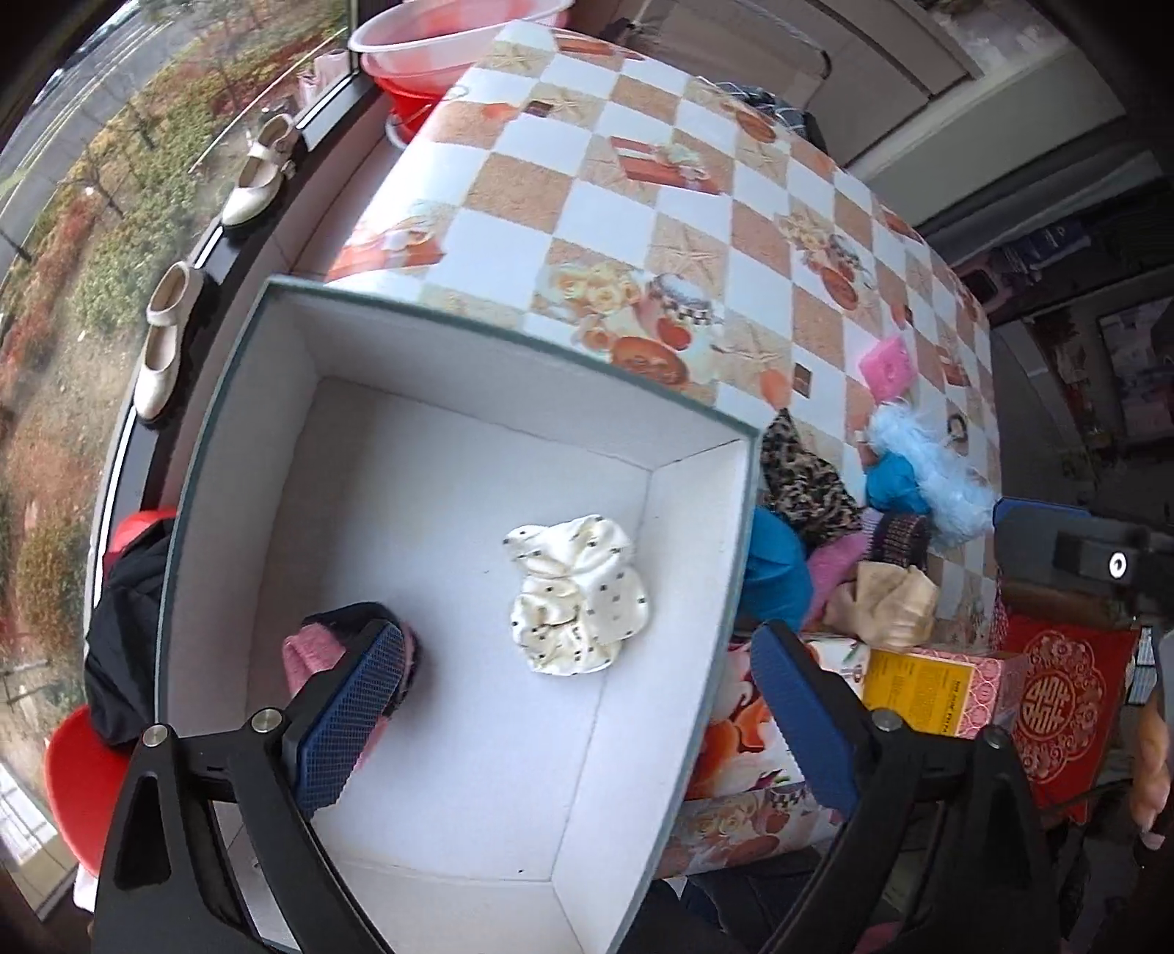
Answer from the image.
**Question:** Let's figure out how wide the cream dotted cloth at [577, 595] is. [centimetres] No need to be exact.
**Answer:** 7

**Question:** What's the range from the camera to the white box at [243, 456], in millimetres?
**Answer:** 145

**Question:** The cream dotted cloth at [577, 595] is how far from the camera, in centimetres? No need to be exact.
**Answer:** 21

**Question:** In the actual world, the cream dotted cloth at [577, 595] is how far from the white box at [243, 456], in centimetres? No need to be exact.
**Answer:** 16

